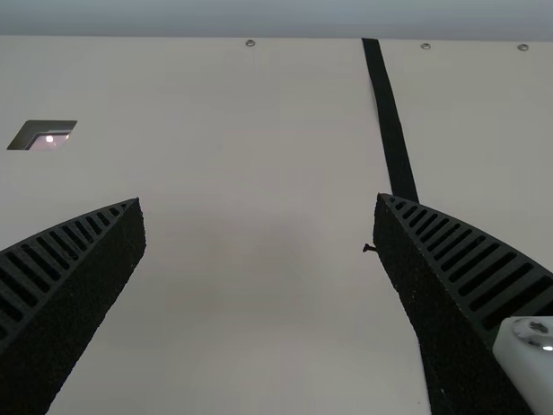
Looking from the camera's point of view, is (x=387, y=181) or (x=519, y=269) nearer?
(x=519, y=269)

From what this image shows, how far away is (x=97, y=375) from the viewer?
254mm

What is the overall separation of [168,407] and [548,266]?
1.071 ft

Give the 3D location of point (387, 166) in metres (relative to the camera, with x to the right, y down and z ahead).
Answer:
(0.116, -0.043, 0.368)

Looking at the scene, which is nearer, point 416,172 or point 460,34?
point 416,172

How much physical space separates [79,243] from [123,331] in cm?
21.1

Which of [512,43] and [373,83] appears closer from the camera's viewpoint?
[373,83]

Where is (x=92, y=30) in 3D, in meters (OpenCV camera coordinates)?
(-0.302, -0.290, 0.576)

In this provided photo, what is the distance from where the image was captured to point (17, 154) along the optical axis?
1.288ft

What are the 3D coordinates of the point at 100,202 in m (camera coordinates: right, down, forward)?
(-0.174, -0.005, 0.350)

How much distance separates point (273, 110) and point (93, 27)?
37.1cm

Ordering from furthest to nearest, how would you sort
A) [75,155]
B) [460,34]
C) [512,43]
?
1. [460,34]
2. [512,43]
3. [75,155]

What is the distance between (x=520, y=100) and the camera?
43.3 centimetres

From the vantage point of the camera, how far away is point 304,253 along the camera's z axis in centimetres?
30.9

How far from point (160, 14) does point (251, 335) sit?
520 mm

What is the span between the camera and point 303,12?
54.2 centimetres

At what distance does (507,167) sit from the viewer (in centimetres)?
36.6

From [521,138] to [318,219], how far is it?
0.857 ft

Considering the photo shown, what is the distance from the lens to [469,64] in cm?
48.2

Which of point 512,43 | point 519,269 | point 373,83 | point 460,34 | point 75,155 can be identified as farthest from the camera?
point 460,34

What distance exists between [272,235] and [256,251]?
21 mm

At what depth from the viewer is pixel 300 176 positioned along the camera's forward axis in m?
0.363

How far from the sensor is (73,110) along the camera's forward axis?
43.8cm
